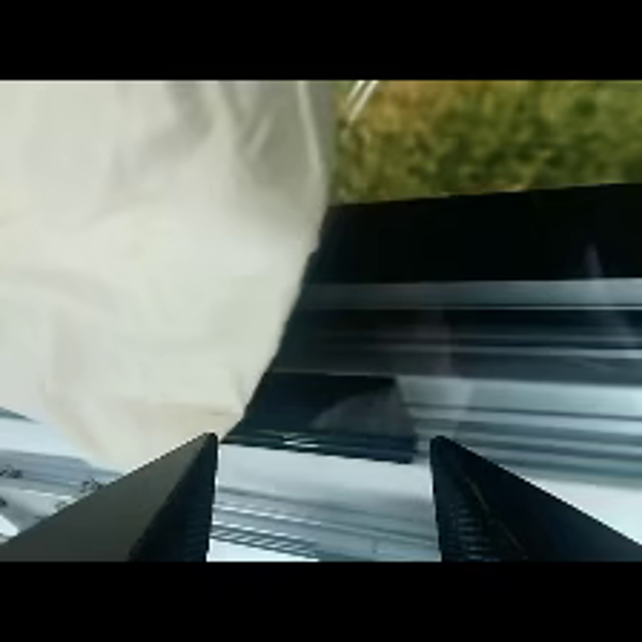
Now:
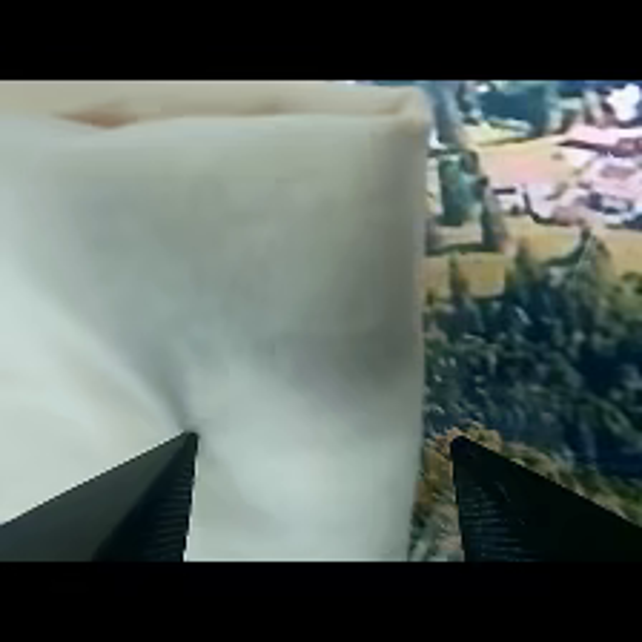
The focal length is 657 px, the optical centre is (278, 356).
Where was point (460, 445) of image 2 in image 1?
on the gripper
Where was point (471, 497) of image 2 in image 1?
on the gripper
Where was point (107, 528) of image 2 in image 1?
on the gripper
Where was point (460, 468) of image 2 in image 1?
on the gripper
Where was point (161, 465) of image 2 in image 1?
on the gripper
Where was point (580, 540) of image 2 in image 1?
on the gripper
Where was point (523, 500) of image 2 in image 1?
on the gripper
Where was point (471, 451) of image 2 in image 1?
on the gripper
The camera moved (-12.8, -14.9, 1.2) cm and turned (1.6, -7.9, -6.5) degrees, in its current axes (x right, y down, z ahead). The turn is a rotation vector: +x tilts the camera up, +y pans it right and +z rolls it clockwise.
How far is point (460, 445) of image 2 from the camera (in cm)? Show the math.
In image 1: it moves with the camera, so can't triangulate
Depth by eye: about 16.0 cm
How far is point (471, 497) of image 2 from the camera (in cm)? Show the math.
In image 1: it moves with the camera, so can't triangulate
Depth by eye: about 15.0 cm
